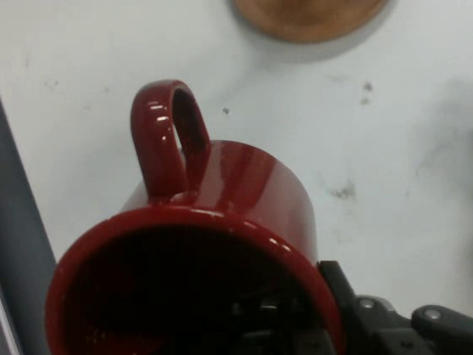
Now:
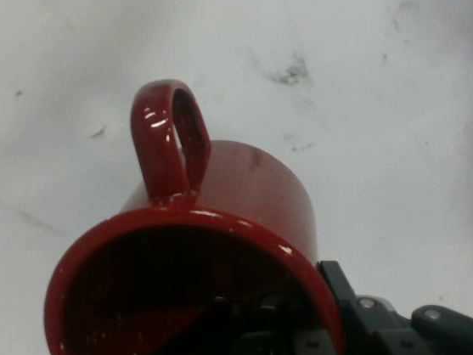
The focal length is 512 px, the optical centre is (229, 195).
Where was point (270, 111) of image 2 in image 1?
[326, 213]
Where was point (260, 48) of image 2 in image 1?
[326, 173]
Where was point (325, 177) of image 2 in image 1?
[357, 263]
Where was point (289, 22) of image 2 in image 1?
[348, 160]
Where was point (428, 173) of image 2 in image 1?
[426, 273]
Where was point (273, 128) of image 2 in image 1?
[327, 224]
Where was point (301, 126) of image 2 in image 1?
[346, 226]
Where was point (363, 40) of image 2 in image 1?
[394, 180]
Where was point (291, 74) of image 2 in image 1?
[344, 192]
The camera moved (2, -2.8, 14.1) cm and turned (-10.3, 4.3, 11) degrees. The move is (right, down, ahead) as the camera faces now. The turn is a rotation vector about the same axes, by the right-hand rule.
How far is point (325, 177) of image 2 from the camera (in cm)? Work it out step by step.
In image 1: (357, 263)
Lens distortion: small
Without the rotation = (357, 263) rotated by (10.3, -4.3, -11) degrees = (318, 149)
Shift in y = 149 − 177 = -28 px
Pixels from centre = 149 − 195 = -46 px
Depth = (focal length × move down − pixels from centre × move ahead) ÷ shift = (512 × (-2.8) − (-46) × 14.1) ÷ (-28) = (-1433.6 − (-648.6)) ÷ (-28) = -785 ÷ (-28) = 28.0 cm
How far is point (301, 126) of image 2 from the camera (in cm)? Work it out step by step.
In image 1: (346, 226)
Lens distortion: small
Without the rotation = (346, 226) rotated by (10.3, -4.3, -11) degrees = (302, 115)
Shift in y = 115 − 126 = -11 px
Pixels from centre = 115 − 195 = -80 px
Depth = (focal length × move down − pixels from centre × move ahead) ÷ shift = (512 × (-2.8) − (-80) × 14.1) ÷ (-11) = (-1433.6 − (-1128)) ÷ (-11) = -305.6 ÷ (-11) = 27.8 cm
